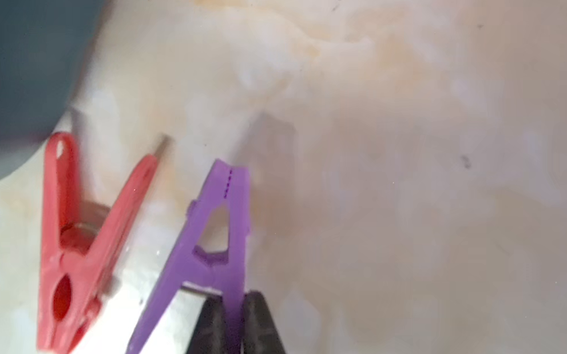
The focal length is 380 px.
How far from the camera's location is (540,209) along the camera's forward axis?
0.116m

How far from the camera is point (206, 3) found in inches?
4.21

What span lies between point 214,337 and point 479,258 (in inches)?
2.98

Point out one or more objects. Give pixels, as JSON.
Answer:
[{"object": "purple peg", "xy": [210, 244]}]

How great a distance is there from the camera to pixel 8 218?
0.377 ft

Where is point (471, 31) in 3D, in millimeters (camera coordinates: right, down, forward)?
(52, -39, 110)

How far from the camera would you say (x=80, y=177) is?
11.3cm

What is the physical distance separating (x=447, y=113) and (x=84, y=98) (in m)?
0.107

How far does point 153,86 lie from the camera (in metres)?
0.109

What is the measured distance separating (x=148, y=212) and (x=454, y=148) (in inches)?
3.51

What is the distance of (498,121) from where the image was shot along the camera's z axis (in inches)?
4.46

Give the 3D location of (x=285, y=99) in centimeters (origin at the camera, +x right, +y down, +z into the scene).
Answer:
(0.0, -2.2, 11.1)

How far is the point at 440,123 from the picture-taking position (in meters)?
0.113

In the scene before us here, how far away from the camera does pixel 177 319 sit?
0.119m

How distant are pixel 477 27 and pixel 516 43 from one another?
0.011 m
